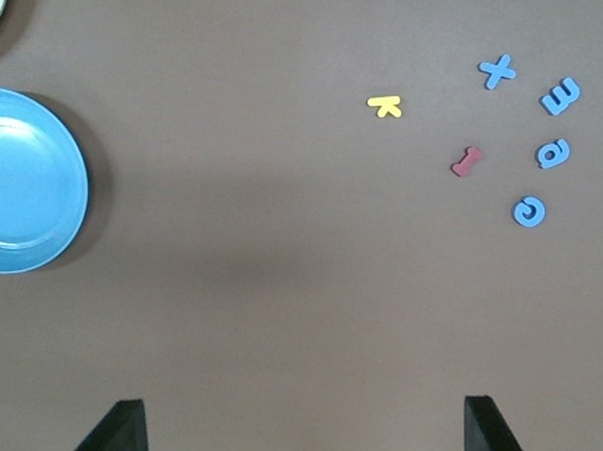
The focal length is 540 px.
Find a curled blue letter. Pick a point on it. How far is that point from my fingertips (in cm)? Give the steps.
Where the fingertips would meet: pixel (307, 404), depth: about 16.4 cm
Curled blue letter: pixel (552, 153), depth: about 57.4 cm
Forward = object depth - fingertip depth = 57.4 - 16.4 = 41.0 cm
Right of the fingertips: about 23.4 cm
Down from the fingertips: about -11.8 cm
Distance = sqrt(forward^2 + right^2 + down^2) = sqrt(41.0^2 + 23.4^2 + (-11.8)^2) = 48.7 cm
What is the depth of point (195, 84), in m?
0.570
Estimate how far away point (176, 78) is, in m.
0.569
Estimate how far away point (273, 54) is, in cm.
56.3
